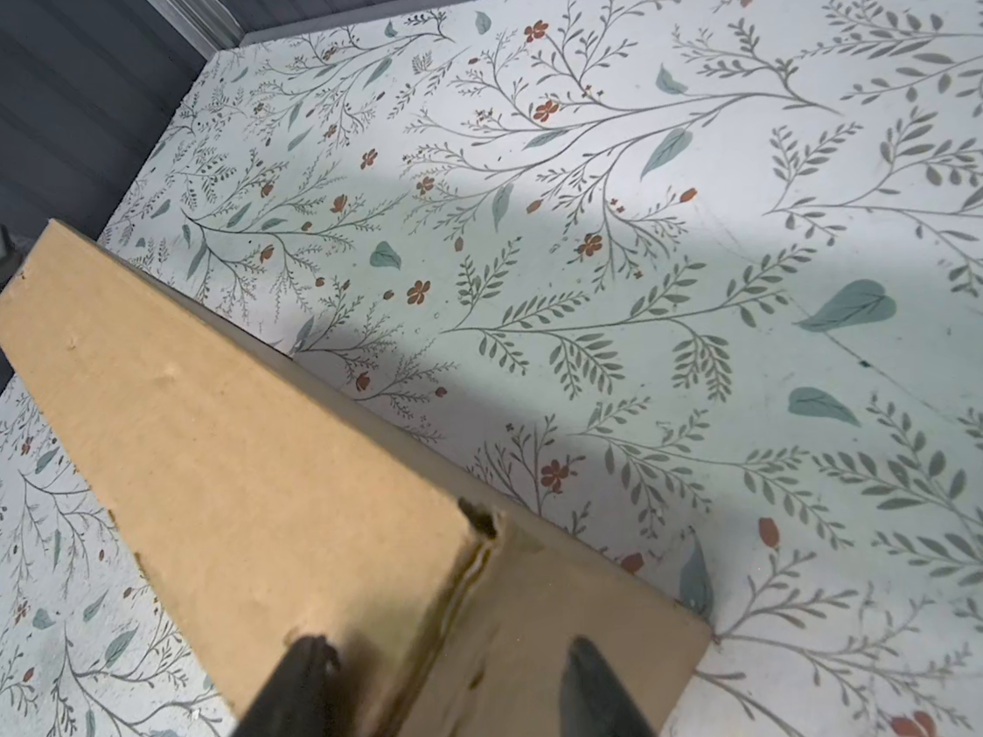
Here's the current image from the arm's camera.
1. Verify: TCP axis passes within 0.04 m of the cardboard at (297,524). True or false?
true
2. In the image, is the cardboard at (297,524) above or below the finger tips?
above
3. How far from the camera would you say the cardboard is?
0.115 m
